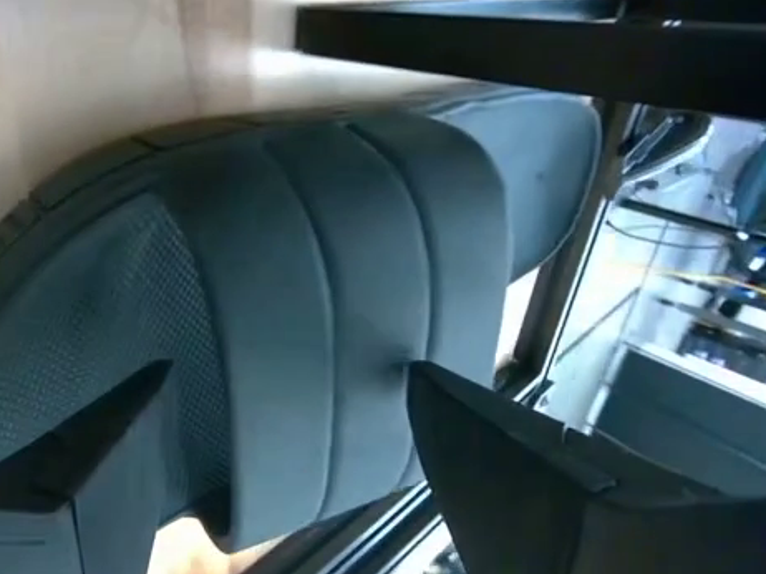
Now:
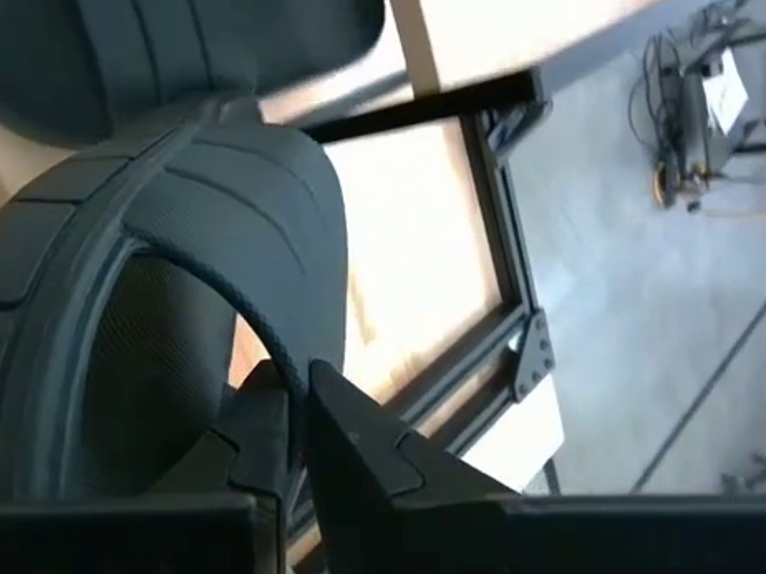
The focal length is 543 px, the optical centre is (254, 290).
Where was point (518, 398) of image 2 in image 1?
hidden
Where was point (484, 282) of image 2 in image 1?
[511, 336]
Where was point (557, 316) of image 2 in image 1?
hidden
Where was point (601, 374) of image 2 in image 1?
hidden
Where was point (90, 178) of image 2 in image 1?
moved
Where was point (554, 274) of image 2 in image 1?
hidden
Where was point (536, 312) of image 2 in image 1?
[544, 384]
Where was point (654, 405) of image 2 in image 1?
hidden
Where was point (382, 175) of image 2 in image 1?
hidden
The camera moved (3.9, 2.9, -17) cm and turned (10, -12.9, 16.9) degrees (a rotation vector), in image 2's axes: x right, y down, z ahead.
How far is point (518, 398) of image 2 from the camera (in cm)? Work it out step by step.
Same point in image 1: hidden, so can't triangulate
Depth by eye: about 45.6 cm
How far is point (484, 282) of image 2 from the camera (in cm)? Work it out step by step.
Same point in image 1: (511, 336)
Lens distortion: small
With the camera's turn undone = (511, 336) rotated by (-10, 12.9, -16.9) degrees = (706, 336)
Shift in x = 706 - 484 = 222 px
Pixels from centre = 706 - 254 = 452 px
Depth = (focal length * move right - pixels from centre * move ahead) / shift = (543 * 3.9 - 452 * (-17)) / 222 = (2117.7 - (-7684)) / 222 = 9801.7 / 222 = 44.2 cm
